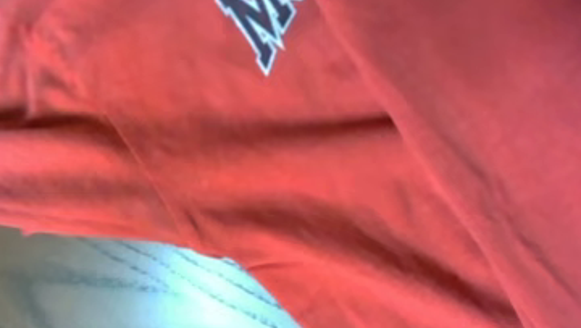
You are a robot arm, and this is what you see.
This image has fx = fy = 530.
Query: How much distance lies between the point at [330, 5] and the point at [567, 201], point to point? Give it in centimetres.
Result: I get 13.2 centimetres.
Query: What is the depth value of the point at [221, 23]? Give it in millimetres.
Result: Its depth is about 254 millimetres.
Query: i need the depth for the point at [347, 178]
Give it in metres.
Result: Close to 0.255 metres.
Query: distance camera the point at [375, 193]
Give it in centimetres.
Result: About 25.4 centimetres.
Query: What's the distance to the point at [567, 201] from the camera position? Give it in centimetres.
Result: The point at [567, 201] sits about 24.5 centimetres away.
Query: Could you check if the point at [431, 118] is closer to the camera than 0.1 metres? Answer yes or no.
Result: No
